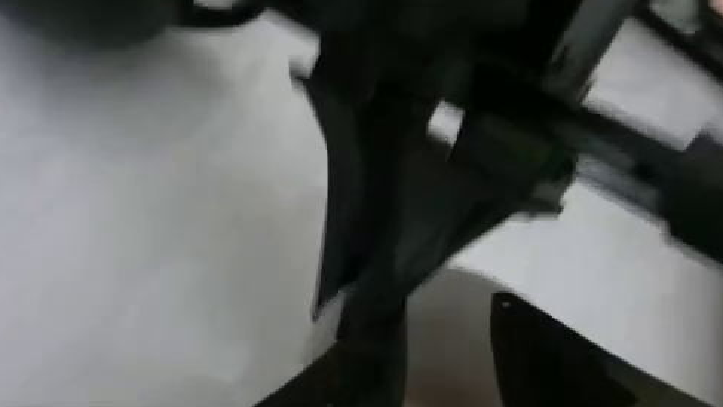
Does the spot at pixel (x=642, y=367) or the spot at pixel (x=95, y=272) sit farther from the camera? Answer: spot at pixel (x=642, y=367)
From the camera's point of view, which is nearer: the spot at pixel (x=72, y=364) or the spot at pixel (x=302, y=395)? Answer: spot at pixel (x=302, y=395)
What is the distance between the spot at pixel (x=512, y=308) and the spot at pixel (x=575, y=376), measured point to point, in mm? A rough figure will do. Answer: 29
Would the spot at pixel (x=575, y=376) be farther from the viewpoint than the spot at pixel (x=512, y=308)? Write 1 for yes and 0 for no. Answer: 0
